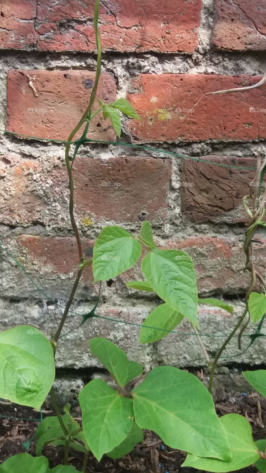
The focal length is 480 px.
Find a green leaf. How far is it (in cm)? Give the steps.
Pixel: (179, 412)
Edge pixels: (145, 379), (229, 458)
Size in pixels = sqrt((229 - 145)^2 + (458 - 379)^2) = 115 px
True size ≈ 8.8 cm
Depth = focal length * true size / size in pixels = 480 * 8.8 / 115 = 36.7 cm
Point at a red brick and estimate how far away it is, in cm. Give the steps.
Pixel: (56, 103)
Edge pixels: (8, 103), (115, 98)
Size in pixels = sqrt((115 - 8)^2 + (103 - 98)^2) = 107 px
True size ≈ 10.6 cm
Depth = focal length * true size / size in pixels = 480 * 10.6 / 107 = 47.6 cm
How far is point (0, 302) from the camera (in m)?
0.506
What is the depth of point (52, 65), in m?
0.479
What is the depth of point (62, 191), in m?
0.493
